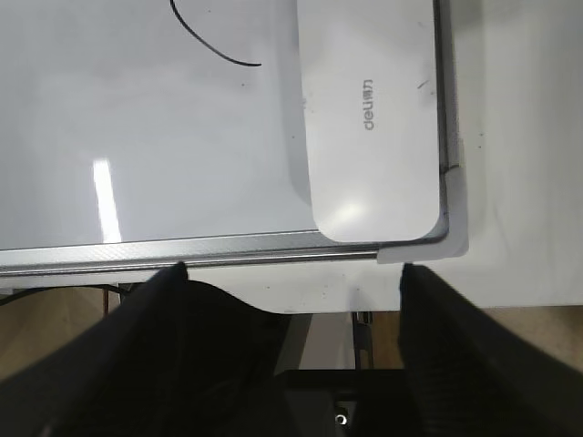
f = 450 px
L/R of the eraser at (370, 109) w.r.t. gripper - right
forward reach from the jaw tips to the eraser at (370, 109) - 10.3 centimetres
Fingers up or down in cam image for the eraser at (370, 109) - up
